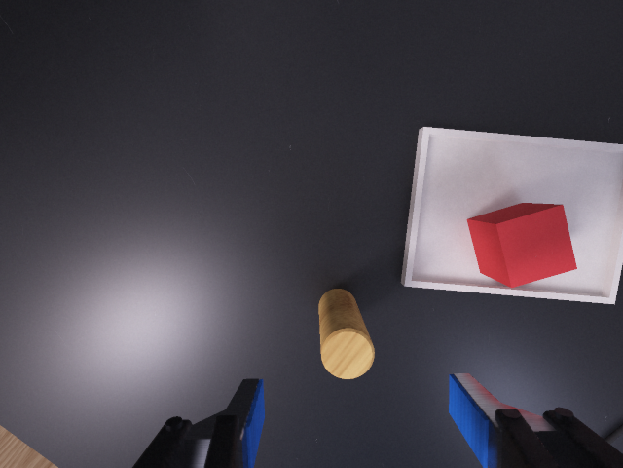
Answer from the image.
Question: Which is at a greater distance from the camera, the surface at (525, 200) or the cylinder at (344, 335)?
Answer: surface at (525, 200)

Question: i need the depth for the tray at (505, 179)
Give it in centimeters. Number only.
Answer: 23.5

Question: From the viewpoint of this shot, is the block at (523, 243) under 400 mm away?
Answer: Yes.

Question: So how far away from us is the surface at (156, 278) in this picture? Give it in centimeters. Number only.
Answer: 24.7

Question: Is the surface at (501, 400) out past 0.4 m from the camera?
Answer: No.

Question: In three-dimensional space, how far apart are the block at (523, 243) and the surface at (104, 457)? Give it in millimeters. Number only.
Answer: 325

